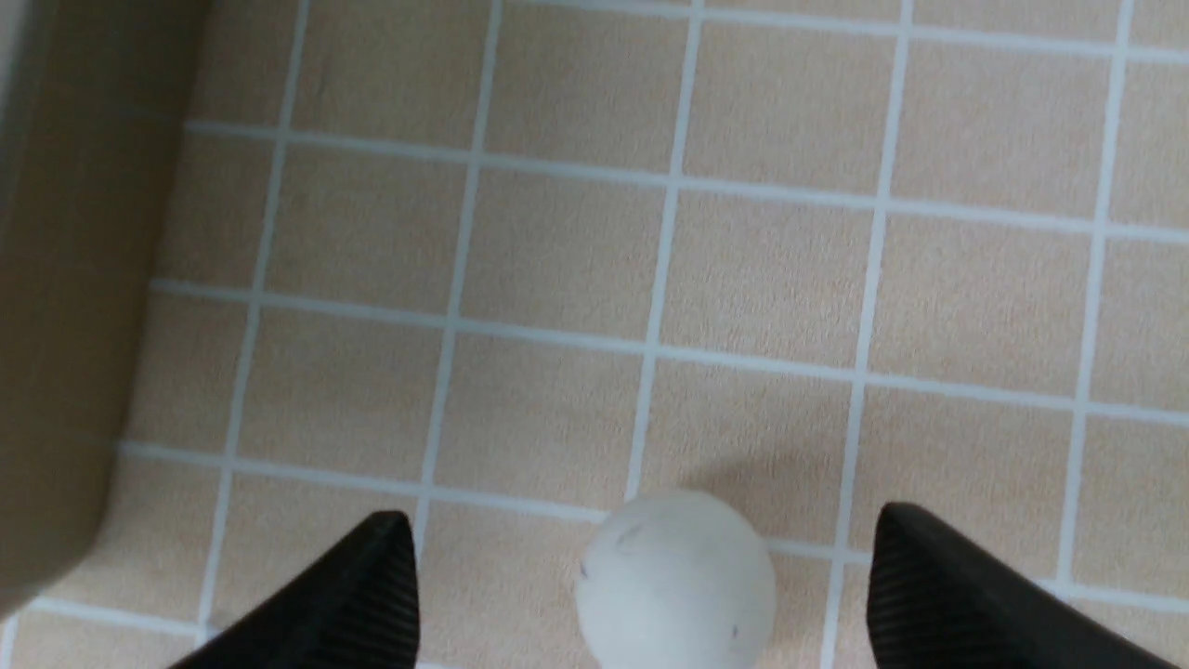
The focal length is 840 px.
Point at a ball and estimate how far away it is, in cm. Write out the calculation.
Pixel: (674, 588)
Opposite edges: (578, 579), (774, 579)
Span in the image = 774 - 578 = 196 px
Real span ~ 3.7 cm
Distance = focal length * real span / span in the image = 840 * 3.7 / 196 = 15.9 cm
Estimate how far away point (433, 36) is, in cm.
20.2
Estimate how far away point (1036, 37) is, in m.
0.191
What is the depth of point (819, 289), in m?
0.191
